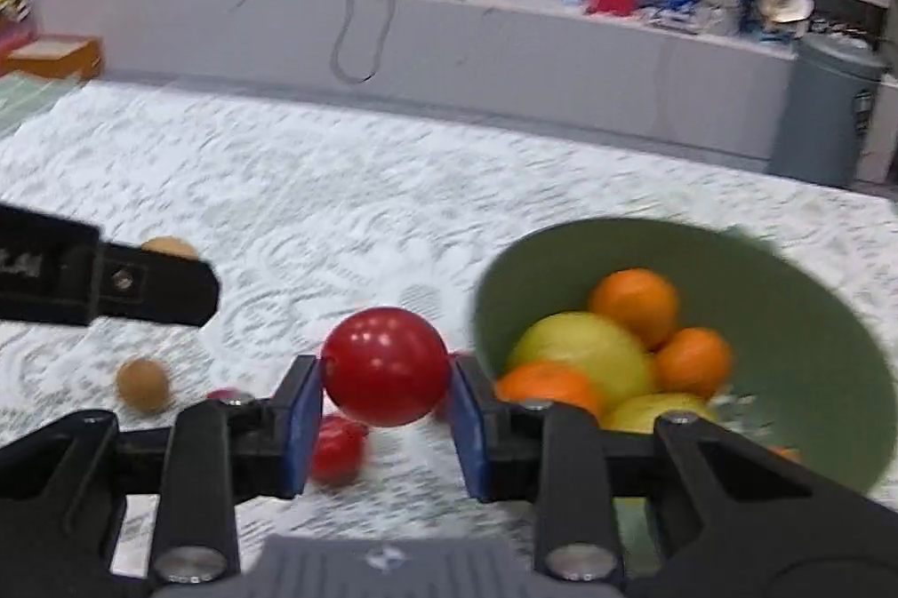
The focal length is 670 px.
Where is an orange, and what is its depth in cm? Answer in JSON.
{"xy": [637, 299], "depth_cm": 31.0}
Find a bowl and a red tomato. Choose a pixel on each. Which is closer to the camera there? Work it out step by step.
Bowl: pixel (814, 387), depth ≈ 27.3 cm
Red tomato: pixel (385, 363), depth ≈ 13.6 cm
Comparison: 13.6 < 27.3
Closer to the camera: red tomato
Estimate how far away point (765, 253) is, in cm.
30.8
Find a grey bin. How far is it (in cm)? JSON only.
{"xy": [839, 75], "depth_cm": 130.1}
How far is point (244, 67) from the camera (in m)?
1.94
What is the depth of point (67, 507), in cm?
6.4
